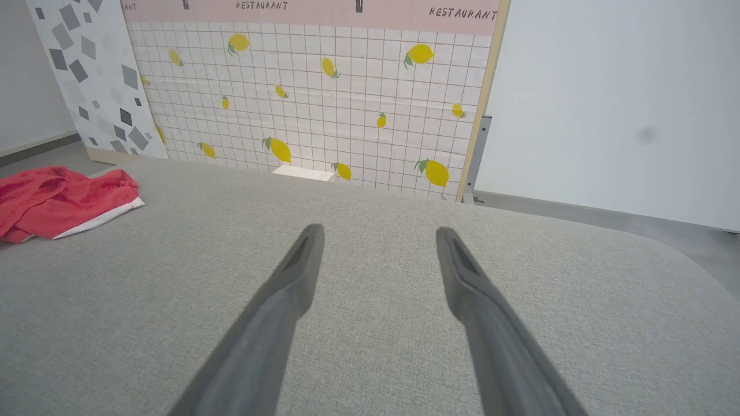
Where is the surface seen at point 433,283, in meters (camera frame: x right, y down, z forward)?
(0.068, 0.084, 0.309)

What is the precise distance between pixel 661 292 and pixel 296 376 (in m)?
0.414

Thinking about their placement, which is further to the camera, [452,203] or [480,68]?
[480,68]

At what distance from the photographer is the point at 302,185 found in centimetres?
49.6

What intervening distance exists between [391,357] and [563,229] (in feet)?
1.142

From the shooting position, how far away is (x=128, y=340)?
0.244 metres

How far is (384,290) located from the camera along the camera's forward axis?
29.8cm

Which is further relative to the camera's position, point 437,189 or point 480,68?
point 437,189

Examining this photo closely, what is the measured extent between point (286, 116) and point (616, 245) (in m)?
0.959

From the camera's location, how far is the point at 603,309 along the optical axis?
11.56 inches

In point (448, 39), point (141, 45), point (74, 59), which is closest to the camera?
point (448, 39)

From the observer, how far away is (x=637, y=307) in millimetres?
300

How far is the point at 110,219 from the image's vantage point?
38.0 cm

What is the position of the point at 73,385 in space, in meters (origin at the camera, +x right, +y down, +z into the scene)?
(-0.239, 0.144, 0.214)

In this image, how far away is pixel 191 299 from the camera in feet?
0.917

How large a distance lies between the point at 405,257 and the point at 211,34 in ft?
3.354

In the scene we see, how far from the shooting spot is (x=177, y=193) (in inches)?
17.76

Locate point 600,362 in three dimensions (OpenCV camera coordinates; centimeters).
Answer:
(20.0, 13.6, 24.2)

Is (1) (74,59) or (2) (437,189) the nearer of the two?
(2) (437,189)

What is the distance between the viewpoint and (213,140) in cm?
113.7

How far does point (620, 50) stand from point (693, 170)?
0.483 metres

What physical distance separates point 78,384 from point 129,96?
51.81 inches

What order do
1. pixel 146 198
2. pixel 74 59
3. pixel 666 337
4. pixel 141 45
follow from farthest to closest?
1. pixel 74 59
2. pixel 141 45
3. pixel 146 198
4. pixel 666 337
